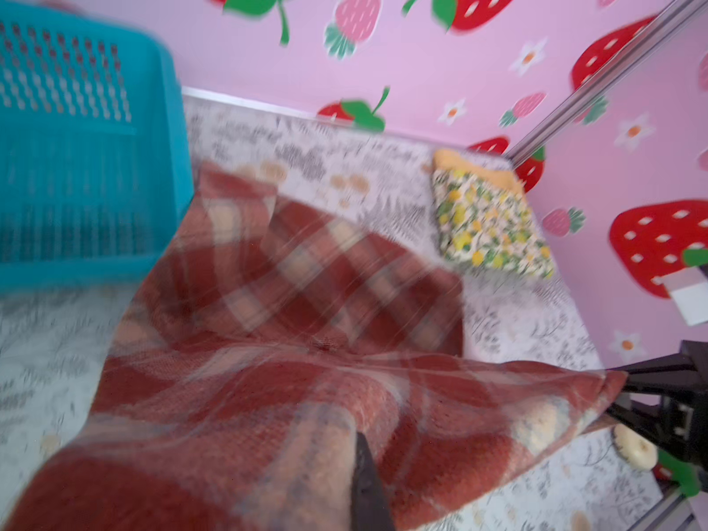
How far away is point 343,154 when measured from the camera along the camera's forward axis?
530mm

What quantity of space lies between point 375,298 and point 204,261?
206 mm

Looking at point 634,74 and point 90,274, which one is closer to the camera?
point 90,274

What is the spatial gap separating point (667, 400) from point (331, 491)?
1.003 feet

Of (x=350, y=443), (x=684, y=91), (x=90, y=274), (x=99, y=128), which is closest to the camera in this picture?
(x=350, y=443)

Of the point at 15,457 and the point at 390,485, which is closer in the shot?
the point at 390,485

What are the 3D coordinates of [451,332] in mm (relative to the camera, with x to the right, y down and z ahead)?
(135, 89, 414)

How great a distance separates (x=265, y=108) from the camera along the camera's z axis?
508 millimetres

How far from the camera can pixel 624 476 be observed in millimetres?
506

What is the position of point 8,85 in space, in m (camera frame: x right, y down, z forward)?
(-0.364, -0.178, 0.311)

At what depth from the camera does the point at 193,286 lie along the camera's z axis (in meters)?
0.263

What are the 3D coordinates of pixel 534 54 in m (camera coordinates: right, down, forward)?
(0.333, -0.363, 0.573)

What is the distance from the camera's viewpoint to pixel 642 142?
23.65 inches

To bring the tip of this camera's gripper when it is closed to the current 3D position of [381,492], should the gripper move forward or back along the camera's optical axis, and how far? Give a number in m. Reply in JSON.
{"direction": "back", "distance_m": 0.025}

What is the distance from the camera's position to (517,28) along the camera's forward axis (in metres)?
0.519

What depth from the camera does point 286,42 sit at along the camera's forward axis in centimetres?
44.8

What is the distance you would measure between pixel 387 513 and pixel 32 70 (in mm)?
488

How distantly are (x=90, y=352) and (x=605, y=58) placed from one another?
3.111 feet

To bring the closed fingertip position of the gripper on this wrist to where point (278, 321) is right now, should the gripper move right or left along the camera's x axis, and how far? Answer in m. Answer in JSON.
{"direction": "left", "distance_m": 0.082}

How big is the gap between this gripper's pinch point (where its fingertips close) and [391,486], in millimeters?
49

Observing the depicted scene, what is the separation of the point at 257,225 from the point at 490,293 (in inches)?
16.96

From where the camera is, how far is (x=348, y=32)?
458 mm

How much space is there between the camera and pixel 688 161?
54.7cm

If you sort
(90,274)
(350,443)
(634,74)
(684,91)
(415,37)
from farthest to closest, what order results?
(634,74)
(684,91)
(415,37)
(90,274)
(350,443)

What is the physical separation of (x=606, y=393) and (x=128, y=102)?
1.839ft

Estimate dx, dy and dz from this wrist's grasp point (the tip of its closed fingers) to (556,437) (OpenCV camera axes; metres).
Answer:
(0.124, 0.042, 0.085)

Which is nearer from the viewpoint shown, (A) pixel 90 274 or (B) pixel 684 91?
(A) pixel 90 274
